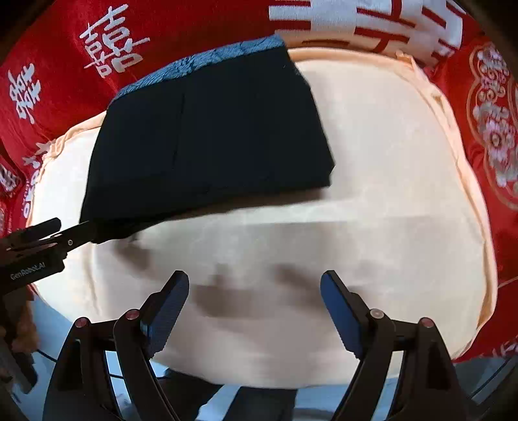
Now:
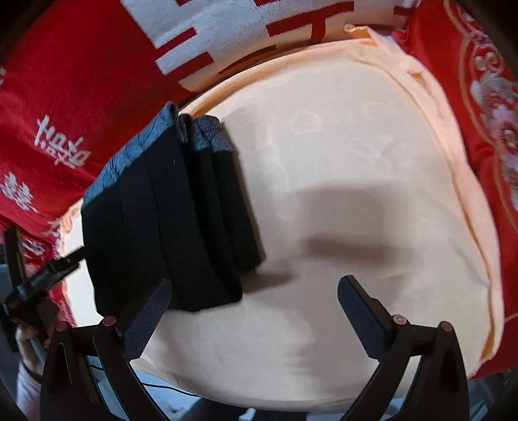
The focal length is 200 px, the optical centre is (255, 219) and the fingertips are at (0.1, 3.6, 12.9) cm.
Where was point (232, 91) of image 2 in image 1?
[307, 58]
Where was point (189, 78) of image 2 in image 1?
[284, 32]
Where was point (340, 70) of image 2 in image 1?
[387, 76]
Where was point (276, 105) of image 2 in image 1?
[342, 79]
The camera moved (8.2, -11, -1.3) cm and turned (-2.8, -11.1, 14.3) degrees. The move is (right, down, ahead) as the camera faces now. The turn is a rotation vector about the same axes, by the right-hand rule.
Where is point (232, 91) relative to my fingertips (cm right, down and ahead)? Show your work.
In image 1: (307, 58)
Lens distortion: too large to triangulate
Depth ≈ 20.3 cm
Right of the camera ≈ -2.7 cm
Down from the camera ≈ -15.4 cm
Offset = (right, down, depth) − fingertips = (-2.7, -15.4, 20.3) − (0.1, 3.6, 12.9) = (-2.8, -19.0, 7.4) cm
Would the fingertips close on that exact spot? no
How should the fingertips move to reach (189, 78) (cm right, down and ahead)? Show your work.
In image 1: (284, 32)
Lens distortion: too large to triangulate
Depth ≈ 18.3 cm
Right of the camera ≈ -7.8 cm
Down from the camera ≈ -16.6 cm
Offset = (right, down, depth) − fingertips = (-7.8, -16.6, 18.3) − (0.1, 3.6, 12.9) = (-7.9, -20.2, 5.4) cm
Would the fingertips close on that exact spot? no
